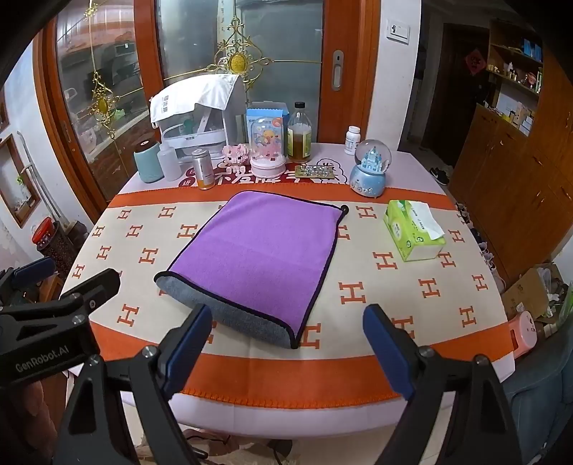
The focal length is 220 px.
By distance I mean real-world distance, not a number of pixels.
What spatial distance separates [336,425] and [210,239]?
0.431m

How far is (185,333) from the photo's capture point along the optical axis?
3.55 inches

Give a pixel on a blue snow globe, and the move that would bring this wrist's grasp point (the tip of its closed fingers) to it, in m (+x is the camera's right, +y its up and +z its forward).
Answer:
(371, 171), offset (0.216, 0.229, 0.388)

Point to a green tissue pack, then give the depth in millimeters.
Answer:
(412, 228), 404 millimeters

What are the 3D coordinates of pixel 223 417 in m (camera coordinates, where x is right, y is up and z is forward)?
(-0.096, -0.259, 0.244)

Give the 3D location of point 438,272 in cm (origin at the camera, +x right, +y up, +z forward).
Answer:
(33.9, -5.9, 40.5)

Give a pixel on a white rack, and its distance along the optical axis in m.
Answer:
(197,117), 0.585 m

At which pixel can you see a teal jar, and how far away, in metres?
(148, 160), 0.576 metres

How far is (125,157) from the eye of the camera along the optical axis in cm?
86.1

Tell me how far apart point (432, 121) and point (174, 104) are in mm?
3540

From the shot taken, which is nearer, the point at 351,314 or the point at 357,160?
the point at 351,314

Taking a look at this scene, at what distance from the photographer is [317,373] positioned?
294 millimetres

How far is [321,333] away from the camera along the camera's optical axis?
1.104 feet

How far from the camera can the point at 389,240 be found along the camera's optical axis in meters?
0.465

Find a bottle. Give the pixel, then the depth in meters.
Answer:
(299, 132), 0.595 meters

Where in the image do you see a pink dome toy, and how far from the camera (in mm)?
(267, 146), 585 mm

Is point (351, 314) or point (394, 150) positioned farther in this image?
point (394, 150)

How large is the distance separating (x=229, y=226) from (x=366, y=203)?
0.353m

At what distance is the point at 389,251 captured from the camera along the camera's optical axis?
44.6 centimetres

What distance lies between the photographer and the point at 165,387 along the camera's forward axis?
6.4 cm

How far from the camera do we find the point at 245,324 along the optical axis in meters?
0.327

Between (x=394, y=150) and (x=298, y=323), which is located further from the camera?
(x=394, y=150)

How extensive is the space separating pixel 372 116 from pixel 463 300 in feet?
2.349
